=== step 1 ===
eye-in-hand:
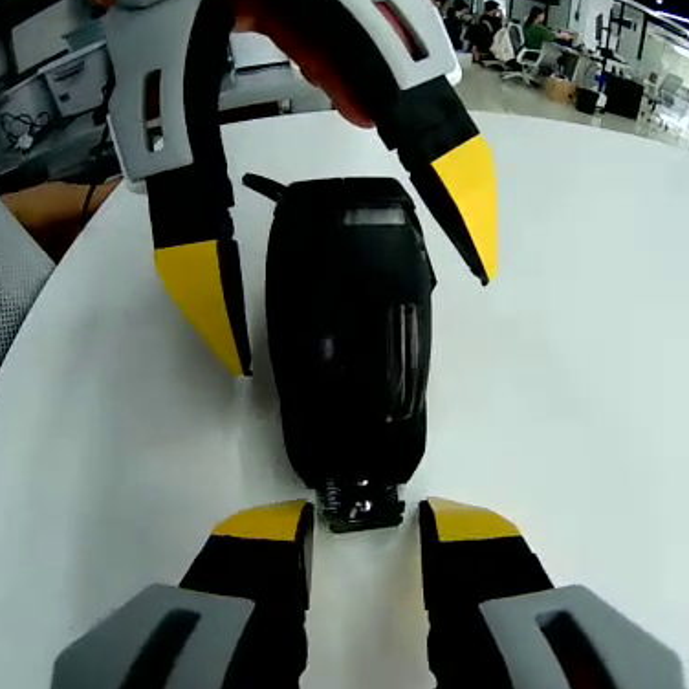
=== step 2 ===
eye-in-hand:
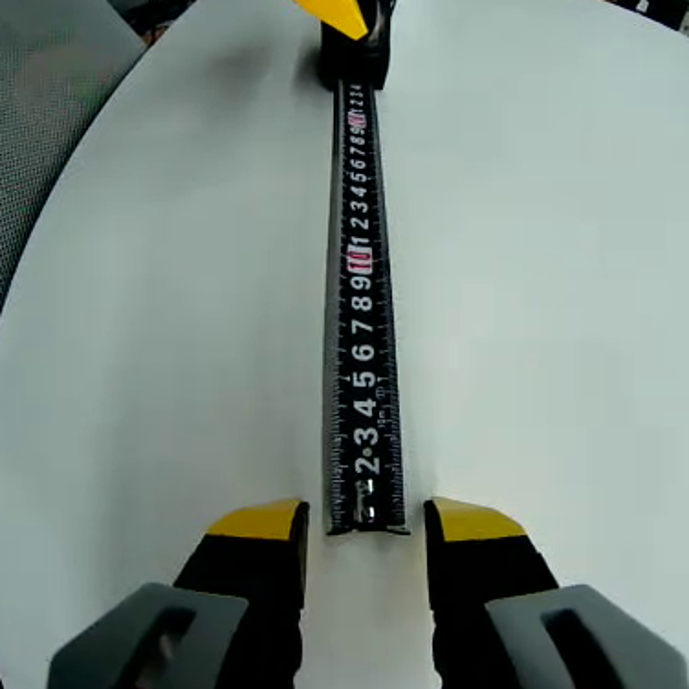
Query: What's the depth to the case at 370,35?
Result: 197 mm.
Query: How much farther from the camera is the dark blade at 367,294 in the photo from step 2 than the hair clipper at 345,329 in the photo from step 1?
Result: 45 mm.
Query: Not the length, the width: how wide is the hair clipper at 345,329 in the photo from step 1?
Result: 46 mm.
